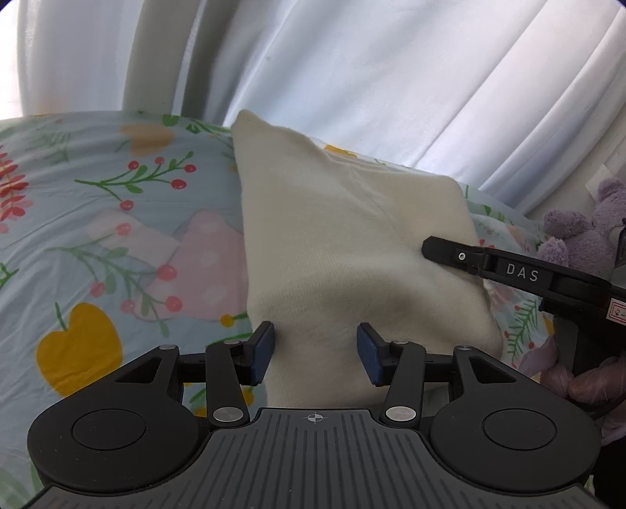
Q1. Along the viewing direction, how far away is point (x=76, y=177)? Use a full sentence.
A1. Seen from the camera, point (x=76, y=177) lies at a depth of 195 millimeters.

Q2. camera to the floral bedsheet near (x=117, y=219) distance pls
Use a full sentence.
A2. In camera coordinates, the floral bedsheet near (x=117, y=219) has a depth of 195 millimeters.

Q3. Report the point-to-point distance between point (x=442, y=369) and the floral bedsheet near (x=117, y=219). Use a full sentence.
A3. The straight-line distance between point (x=442, y=369) and the floral bedsheet near (x=117, y=219) is 237 millimeters.

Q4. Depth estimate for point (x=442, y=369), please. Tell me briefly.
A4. The scene depth at point (x=442, y=369) is 88 millimeters.

